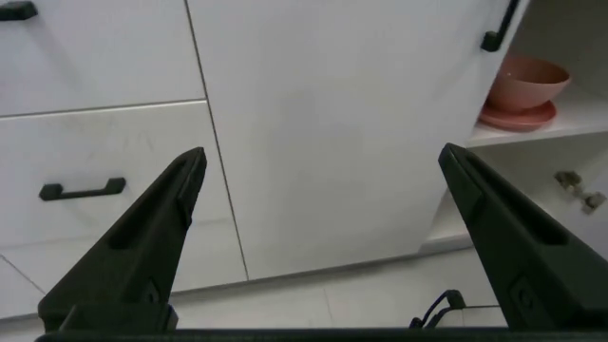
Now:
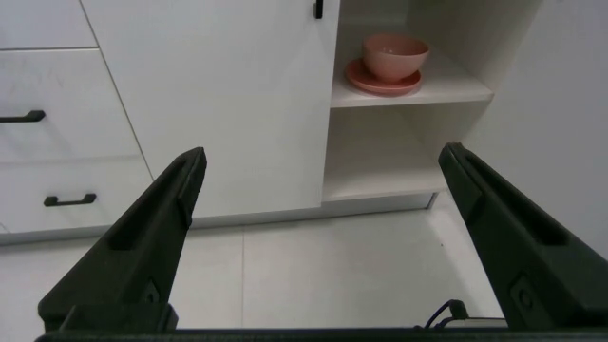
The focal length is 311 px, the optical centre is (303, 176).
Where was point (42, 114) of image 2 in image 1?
[123, 183]
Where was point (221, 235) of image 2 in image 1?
[300, 286]
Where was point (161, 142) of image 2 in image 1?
[261, 202]
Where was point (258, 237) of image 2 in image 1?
[343, 286]
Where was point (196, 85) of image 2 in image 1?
[319, 136]
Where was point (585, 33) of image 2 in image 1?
out of view
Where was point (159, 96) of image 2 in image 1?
[271, 152]
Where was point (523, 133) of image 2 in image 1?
out of view
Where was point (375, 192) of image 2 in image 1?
hidden
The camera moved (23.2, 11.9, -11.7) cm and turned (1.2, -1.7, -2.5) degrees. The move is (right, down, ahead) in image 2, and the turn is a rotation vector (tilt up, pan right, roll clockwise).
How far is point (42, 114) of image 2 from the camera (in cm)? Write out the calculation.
Same point in image 1: (123, 183)
Lens distortion: small
Corrected for the turn = (123, 183) rotated by (-1.2, 1.7, 2.5) degrees = (135, 182)
Parallax in x = 135 − 42 = 93 px
Pixels from centre = 135 − 303 = -168 px
Depth = (focal length × move right − pixels from centre × move ahead) / parallax = (311 × 23.2 − (-168) × (-11.7)) / 93 = (7215.2 − 1965.6) / 93 = 5249.6 / 93 = 56.4 cm
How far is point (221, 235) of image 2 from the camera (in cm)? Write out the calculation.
Same point in image 1: (300, 286)
Lens distortion: small
Corrected for the turn = (300, 286) rotated by (-1.2, 1.7, 2.5) degrees = (304, 293)
Parallax in x = 304 − 221 = 83 px
Pixels from centre = 304 − 303 = 1 px
Depth = (focal length × move right − pixels from centre × move ahead) / parallax = (311 × 23.2 − 1 × (-11.7)) / 83 = (7215.2 − (-11.7)) / 83 = 7226.9 / 83 = 87.1 cm
